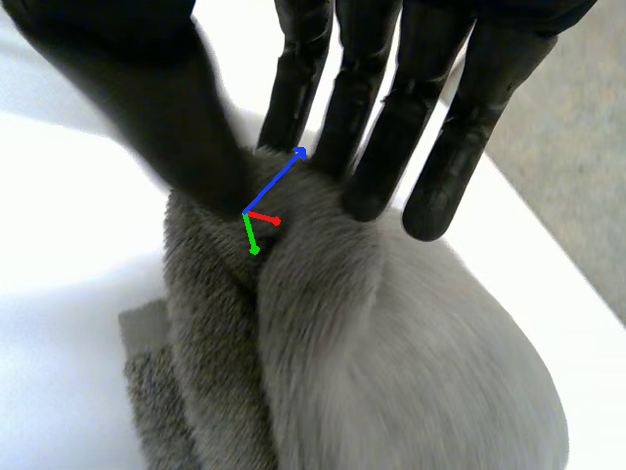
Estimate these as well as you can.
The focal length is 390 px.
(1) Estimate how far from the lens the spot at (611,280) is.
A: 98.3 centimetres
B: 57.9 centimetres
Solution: B: 57.9 centimetres
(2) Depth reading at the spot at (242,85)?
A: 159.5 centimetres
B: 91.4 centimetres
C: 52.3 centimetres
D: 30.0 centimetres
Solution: C: 52.3 centimetres
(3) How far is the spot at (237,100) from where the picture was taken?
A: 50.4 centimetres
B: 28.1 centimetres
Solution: A: 50.4 centimetres
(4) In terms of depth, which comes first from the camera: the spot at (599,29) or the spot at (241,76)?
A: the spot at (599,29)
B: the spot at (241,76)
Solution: B: the spot at (241,76)
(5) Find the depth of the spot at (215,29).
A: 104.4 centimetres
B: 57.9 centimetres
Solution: B: 57.9 centimetres
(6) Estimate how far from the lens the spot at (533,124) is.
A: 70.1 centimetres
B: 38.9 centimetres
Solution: A: 70.1 centimetres
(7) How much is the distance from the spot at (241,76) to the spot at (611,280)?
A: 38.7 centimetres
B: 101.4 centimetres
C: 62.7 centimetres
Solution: C: 62.7 centimetres
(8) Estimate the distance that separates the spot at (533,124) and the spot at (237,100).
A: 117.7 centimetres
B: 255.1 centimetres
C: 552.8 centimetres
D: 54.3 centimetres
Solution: D: 54.3 centimetres
